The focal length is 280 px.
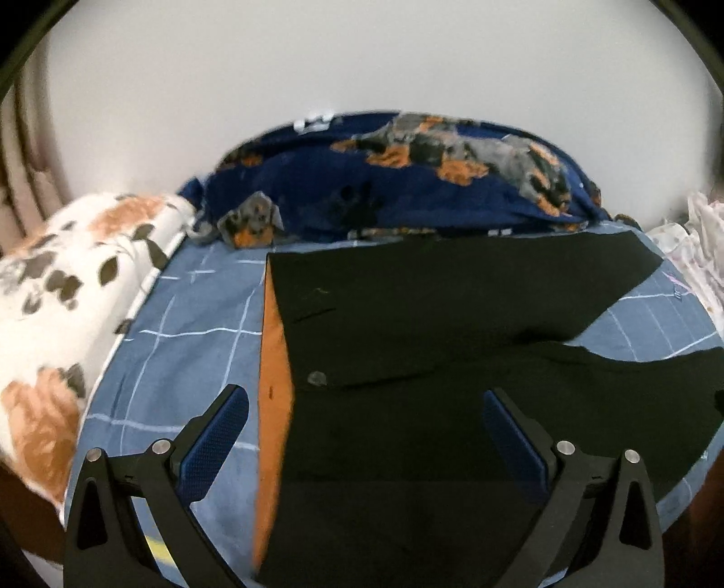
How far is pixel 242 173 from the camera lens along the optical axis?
1.389 feet

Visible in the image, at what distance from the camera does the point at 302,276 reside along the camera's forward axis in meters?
0.324

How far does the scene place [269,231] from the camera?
38.7 centimetres

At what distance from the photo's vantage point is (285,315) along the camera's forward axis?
285mm

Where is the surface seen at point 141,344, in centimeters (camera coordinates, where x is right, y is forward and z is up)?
(-28.3, 27.0, -5.0)

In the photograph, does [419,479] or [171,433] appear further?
[171,433]

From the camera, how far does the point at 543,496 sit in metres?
0.052

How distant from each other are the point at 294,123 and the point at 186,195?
0.867 feet

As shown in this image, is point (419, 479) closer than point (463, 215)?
Yes

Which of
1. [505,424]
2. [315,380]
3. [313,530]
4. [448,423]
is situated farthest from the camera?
[315,380]

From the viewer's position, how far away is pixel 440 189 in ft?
1.177

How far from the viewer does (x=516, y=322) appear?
24.9 centimetres

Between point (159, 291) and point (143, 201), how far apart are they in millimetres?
246

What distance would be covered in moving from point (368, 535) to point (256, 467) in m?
0.104

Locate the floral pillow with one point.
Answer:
(68, 290)

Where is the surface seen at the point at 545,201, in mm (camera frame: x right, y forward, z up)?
(307, 372, 176)

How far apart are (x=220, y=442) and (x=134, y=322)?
1.144 ft

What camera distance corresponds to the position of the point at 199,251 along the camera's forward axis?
1.330 feet
